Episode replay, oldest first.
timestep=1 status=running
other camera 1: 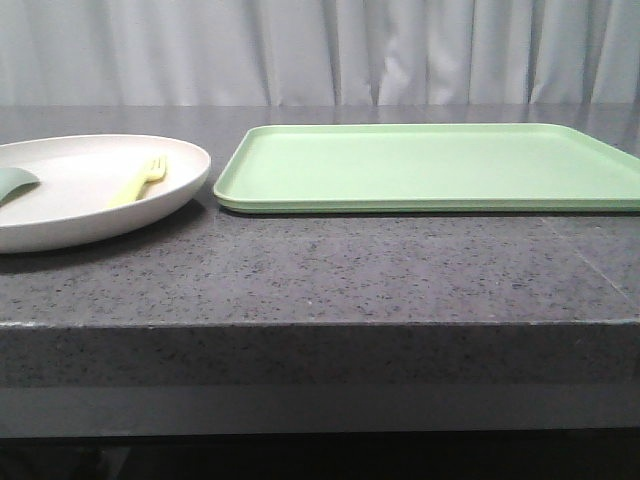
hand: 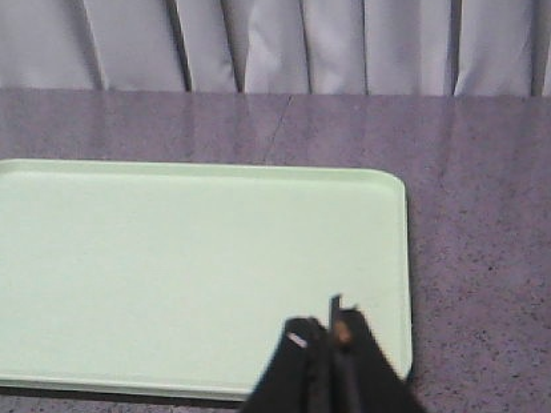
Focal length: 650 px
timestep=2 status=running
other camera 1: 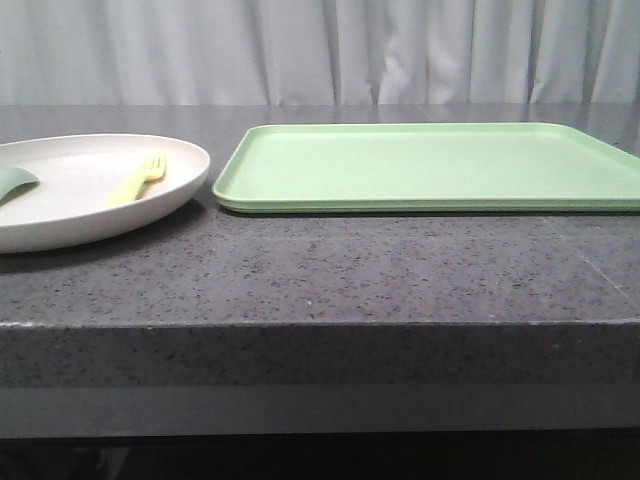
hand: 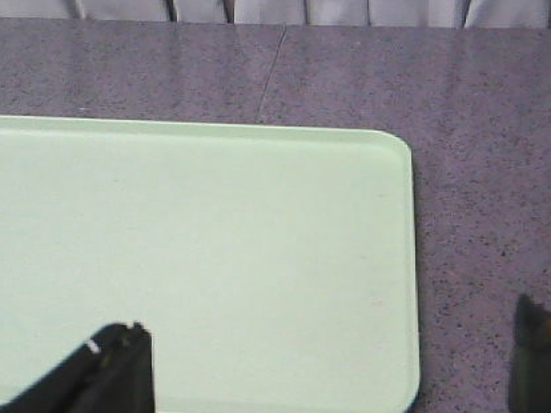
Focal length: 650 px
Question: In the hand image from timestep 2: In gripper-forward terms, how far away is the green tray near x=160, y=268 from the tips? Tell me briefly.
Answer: 0.259m ahead.

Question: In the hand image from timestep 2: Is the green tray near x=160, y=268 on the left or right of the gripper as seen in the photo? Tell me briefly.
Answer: Confirmed: left.

